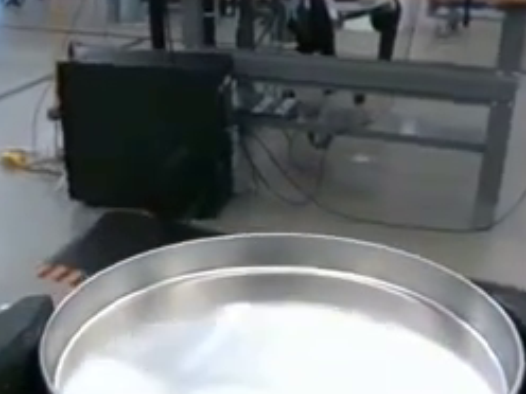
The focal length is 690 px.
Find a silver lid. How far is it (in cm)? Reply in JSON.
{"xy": [266, 356], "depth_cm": 10.2}
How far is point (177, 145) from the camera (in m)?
2.534
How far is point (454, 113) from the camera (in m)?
3.355
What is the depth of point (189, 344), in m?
0.104
